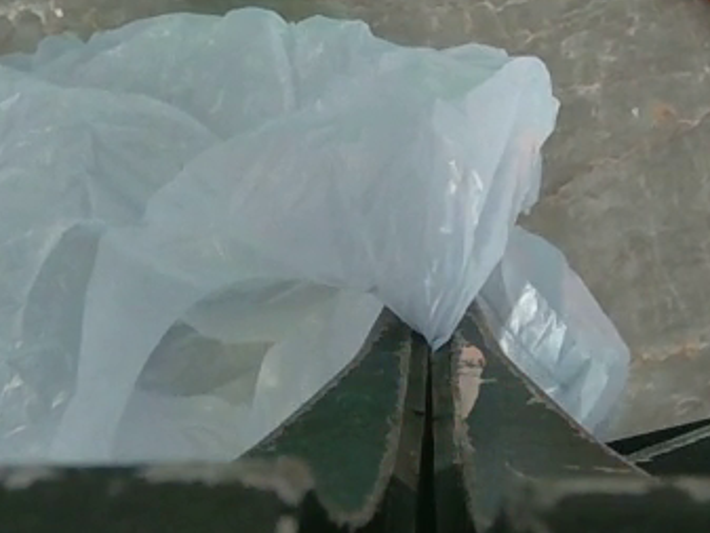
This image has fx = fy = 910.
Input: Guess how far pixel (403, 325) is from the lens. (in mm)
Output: About 122 mm.
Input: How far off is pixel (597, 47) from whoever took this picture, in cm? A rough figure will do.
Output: About 54 cm.
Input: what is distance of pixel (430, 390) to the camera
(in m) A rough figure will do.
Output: About 0.10 m.
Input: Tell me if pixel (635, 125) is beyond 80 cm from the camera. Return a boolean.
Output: False
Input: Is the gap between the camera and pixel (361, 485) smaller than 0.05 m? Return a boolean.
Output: False
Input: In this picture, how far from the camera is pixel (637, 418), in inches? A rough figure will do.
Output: About 21 in.
